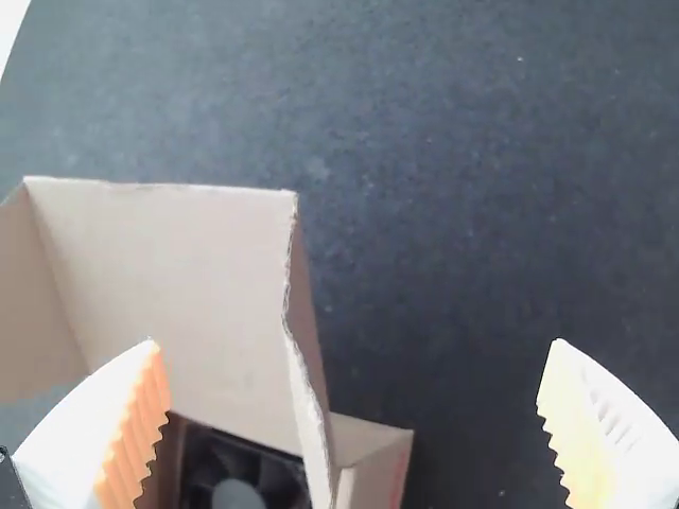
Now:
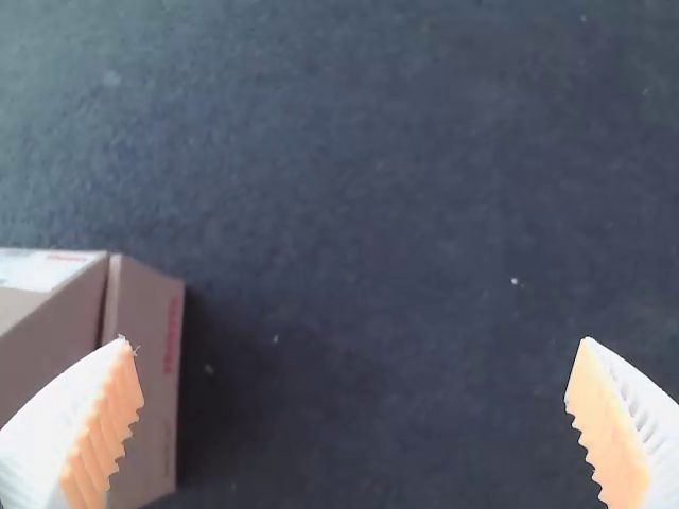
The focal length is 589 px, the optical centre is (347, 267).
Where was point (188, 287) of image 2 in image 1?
[413, 434]
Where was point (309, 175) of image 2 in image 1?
[550, 331]
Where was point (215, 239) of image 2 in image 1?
[446, 388]
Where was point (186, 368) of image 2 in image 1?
[403, 508]
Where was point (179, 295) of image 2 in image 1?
[408, 448]
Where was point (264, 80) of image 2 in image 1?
[505, 203]
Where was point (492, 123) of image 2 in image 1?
out of view
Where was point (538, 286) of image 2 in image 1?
out of view
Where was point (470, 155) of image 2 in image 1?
out of view
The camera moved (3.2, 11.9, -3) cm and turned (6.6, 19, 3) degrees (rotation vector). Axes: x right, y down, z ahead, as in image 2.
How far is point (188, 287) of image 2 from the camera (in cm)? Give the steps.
Same point in image 1: (413, 434)
Lens distortion: too large to triangulate
Depth by eye ≈ 33.2 cm
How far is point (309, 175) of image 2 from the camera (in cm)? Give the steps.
Same point in image 1: (550, 331)
Lens distortion: too large to triangulate
Depth by eye ≈ 33.8 cm
